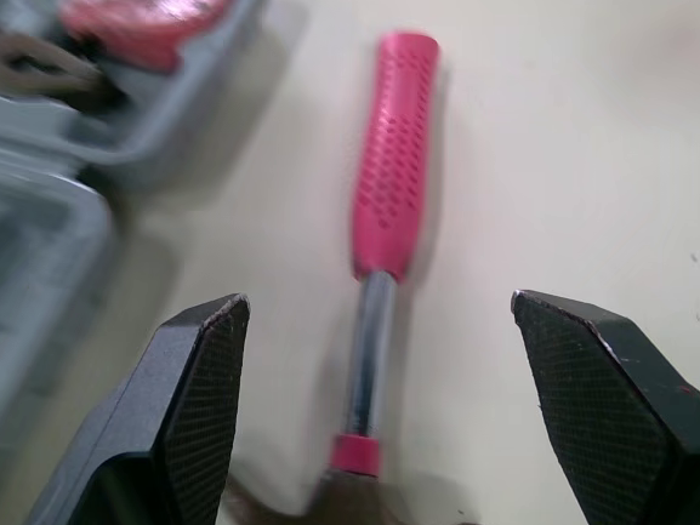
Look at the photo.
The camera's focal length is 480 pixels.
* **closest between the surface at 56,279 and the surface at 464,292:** the surface at 56,279
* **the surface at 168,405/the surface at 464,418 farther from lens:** the surface at 464,418
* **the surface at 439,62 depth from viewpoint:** 7.1 in
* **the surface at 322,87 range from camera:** 6.7 in
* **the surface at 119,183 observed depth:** 5.5 in
